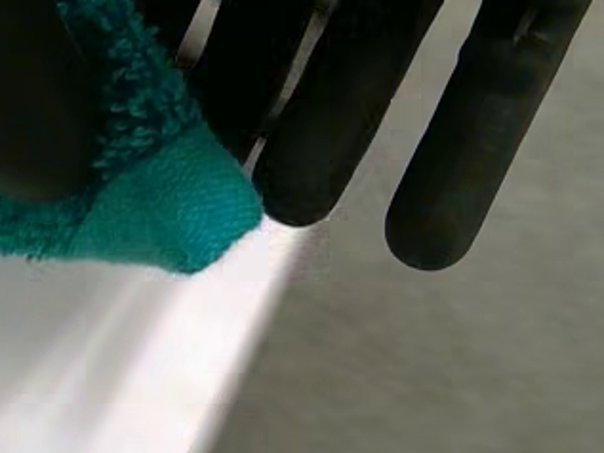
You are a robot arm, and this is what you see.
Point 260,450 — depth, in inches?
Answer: Roughly 40.3 inches.
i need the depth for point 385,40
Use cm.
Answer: Its depth is about 13.0 centimetres.
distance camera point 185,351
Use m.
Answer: The camera is 0.262 metres from point 185,351.
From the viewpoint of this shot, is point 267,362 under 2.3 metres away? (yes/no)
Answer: yes
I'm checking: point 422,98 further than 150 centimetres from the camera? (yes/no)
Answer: no
